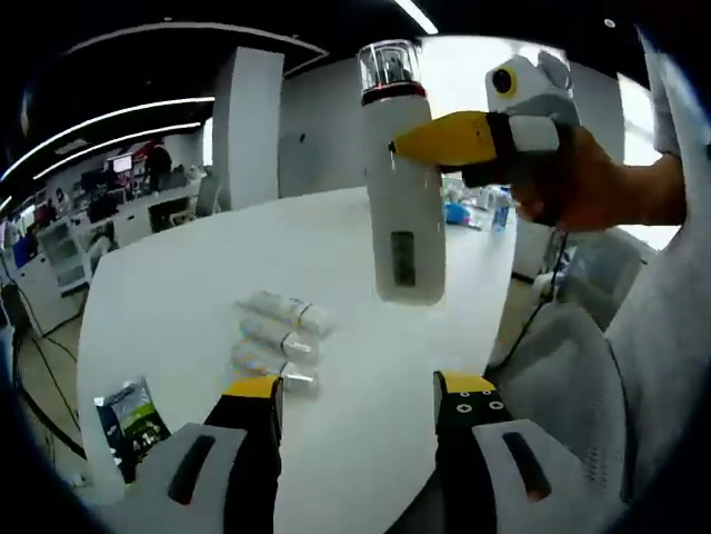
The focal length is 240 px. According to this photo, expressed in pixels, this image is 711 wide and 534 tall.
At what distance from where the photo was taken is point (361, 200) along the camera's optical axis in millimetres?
1249

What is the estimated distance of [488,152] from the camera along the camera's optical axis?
0.09m

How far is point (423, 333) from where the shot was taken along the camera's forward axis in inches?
13.96

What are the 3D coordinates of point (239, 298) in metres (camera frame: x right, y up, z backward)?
(-0.229, -0.061, -0.406)

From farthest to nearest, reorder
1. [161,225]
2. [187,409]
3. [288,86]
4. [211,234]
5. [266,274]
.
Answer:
[288,86]
[161,225]
[211,234]
[266,274]
[187,409]

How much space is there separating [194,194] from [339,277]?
222.8 cm

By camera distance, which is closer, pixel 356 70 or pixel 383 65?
pixel 383 65

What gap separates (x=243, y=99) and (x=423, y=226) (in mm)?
3084

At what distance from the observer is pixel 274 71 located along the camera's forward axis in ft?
6.92

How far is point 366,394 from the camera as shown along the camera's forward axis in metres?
0.25

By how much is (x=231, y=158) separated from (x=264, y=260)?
2.47 m

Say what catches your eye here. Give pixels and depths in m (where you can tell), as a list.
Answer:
- bottle (403,178): 0.103 m
- green sachet (132,412)
- table (200,278): 0.456 m

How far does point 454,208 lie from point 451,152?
90.7cm

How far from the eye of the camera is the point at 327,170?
306.1 centimetres

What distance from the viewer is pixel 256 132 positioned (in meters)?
2.36

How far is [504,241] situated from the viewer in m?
0.80

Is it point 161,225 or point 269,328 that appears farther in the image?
point 161,225

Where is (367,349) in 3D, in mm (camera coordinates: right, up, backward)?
(11, -117, -320)
